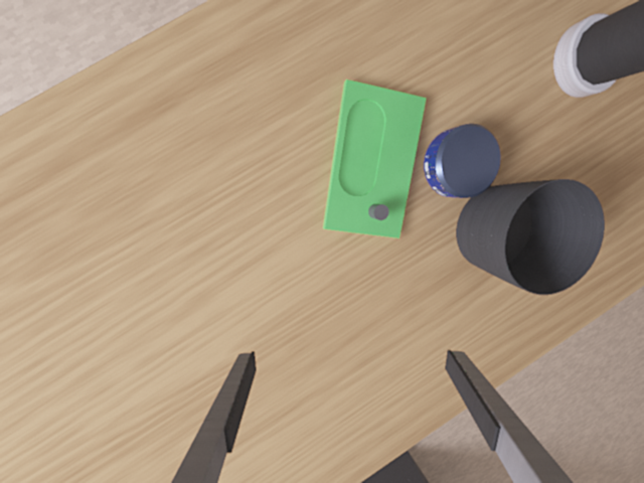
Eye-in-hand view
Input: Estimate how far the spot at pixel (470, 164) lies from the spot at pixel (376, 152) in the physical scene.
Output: 4.3 in.
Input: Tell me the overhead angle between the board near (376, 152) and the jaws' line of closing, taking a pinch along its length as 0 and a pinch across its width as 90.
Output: 81°.
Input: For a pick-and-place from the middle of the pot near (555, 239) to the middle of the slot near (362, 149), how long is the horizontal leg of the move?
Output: 8.6 in.
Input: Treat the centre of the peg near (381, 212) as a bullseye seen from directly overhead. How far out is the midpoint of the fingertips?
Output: 4.2 in.
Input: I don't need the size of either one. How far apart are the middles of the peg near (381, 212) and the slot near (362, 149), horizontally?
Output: 2.9 in.
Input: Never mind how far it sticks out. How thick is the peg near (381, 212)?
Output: 0.7 in.
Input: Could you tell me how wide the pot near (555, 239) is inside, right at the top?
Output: 4.9 in.
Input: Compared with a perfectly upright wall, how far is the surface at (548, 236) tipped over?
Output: 5°.
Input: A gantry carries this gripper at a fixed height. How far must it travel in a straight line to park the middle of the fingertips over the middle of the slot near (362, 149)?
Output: 5.3 in.
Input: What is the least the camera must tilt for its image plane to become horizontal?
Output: 15°.
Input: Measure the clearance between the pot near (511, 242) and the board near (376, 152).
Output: 3.2 in.
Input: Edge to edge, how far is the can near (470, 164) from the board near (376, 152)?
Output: 0.6 in.
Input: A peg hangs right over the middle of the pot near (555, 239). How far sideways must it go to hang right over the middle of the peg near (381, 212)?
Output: 7.0 in.
